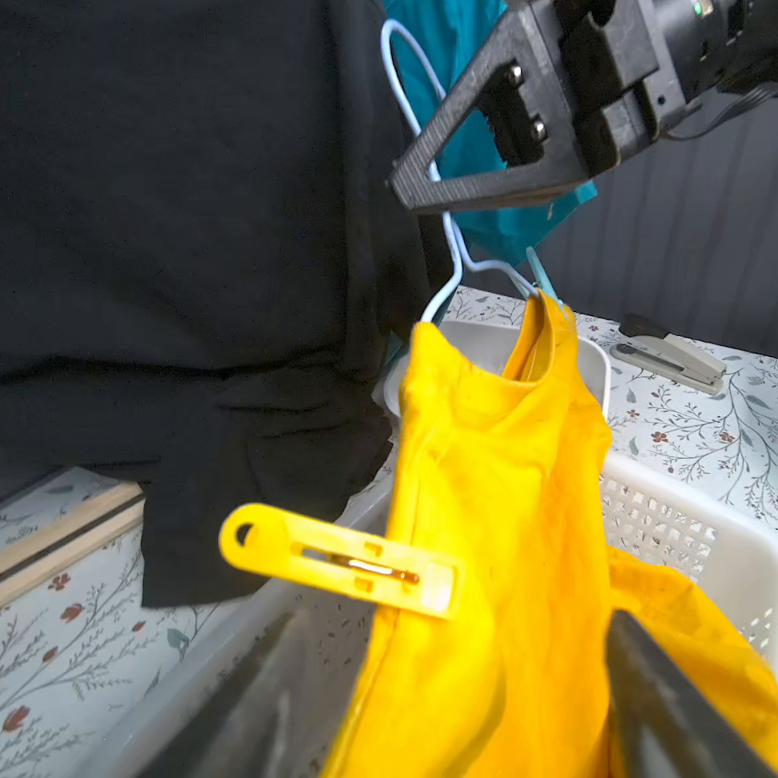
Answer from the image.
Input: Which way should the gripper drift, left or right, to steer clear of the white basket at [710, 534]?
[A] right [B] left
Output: B
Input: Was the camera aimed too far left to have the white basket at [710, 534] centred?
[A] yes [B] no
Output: A
